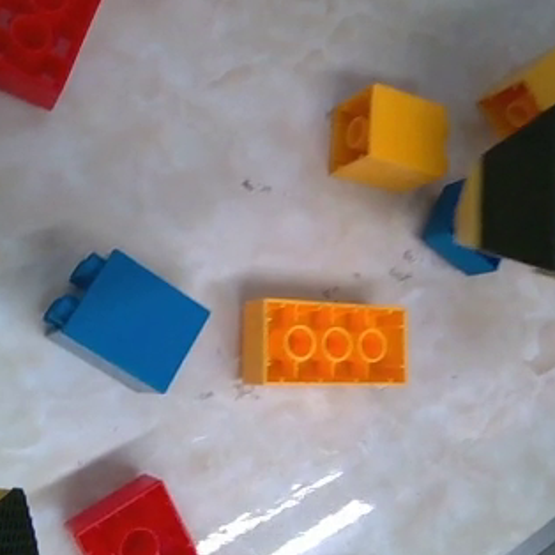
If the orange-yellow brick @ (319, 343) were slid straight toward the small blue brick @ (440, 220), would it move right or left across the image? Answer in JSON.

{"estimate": "right"}

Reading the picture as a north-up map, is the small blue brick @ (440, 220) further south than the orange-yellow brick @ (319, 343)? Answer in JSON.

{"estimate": "no"}

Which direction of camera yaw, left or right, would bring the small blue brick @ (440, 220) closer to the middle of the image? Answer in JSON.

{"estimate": "right"}

